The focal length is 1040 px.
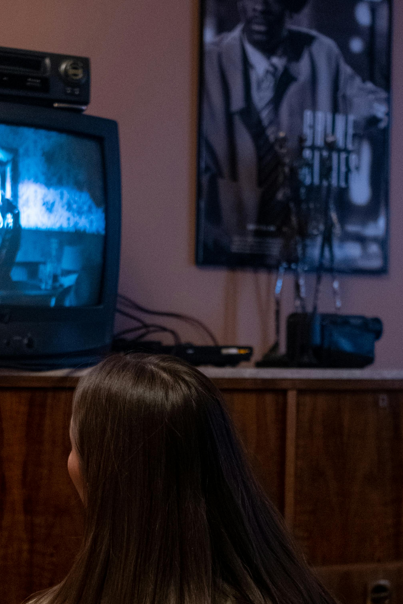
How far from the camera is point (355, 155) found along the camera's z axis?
2.87 meters

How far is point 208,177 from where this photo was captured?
8.76ft

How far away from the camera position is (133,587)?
1.00 m

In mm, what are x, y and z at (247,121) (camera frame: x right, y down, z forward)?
(115, -455, 2723)

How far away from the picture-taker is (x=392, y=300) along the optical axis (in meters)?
2.90

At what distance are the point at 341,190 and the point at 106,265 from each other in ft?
3.20

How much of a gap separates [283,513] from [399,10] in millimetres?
1496

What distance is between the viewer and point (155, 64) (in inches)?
104

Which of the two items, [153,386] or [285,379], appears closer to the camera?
[153,386]

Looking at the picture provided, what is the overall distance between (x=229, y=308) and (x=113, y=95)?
1.96 feet

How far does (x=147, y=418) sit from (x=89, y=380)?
93mm

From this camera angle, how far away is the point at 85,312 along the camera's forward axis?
203 centimetres

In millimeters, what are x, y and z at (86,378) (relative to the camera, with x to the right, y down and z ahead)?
(-122, 82, 1103)

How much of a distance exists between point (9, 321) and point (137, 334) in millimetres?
681

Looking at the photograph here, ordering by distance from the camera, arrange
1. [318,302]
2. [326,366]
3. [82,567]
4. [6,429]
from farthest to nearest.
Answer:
1. [318,302]
2. [326,366]
3. [6,429]
4. [82,567]

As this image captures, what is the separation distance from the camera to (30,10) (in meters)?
2.50

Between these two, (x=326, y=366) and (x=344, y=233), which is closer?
(x=326, y=366)

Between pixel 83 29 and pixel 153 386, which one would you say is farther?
pixel 83 29

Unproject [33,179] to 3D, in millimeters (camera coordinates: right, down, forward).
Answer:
(-318, -230, 1997)

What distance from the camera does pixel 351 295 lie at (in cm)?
285

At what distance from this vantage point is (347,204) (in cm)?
285

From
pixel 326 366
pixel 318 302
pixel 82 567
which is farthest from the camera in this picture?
pixel 318 302

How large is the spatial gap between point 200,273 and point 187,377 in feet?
5.23
